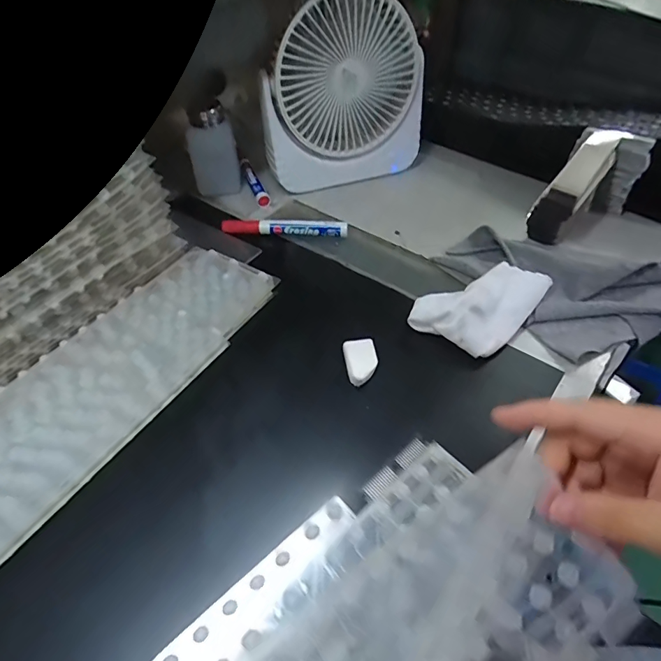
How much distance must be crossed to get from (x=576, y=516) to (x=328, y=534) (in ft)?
0.463

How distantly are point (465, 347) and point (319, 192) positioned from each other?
0.302 m

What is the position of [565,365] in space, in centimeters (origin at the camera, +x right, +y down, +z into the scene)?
(19.5, 2.9, 36.7)

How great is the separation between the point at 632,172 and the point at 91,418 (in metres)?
0.581

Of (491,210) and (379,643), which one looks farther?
(491,210)

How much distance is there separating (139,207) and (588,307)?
42.2cm

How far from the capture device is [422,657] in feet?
0.739

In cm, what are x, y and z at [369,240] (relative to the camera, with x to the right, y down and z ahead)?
(4.4, -10.1, 49.7)

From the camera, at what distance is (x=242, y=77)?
71.9 cm

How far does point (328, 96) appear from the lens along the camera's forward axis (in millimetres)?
498

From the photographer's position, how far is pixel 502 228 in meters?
0.503

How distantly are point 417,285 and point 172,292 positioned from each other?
23.8 cm

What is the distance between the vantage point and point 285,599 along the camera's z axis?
255 mm

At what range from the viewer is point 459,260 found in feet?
1.489

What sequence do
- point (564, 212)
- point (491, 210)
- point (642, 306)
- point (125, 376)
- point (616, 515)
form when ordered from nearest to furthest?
point (616, 515), point (125, 376), point (642, 306), point (564, 212), point (491, 210)

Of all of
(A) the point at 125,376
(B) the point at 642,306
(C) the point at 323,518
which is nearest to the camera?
(C) the point at 323,518

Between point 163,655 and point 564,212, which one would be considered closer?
point 163,655

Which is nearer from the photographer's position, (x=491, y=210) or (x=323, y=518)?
(x=323, y=518)

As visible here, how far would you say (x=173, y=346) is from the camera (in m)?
0.379

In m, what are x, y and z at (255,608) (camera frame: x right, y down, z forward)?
(-0.043, 0.159, 0.252)

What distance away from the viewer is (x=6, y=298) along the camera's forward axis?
33.6 cm

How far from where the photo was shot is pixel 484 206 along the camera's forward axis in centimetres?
52.8

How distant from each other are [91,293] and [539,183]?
0.537 m
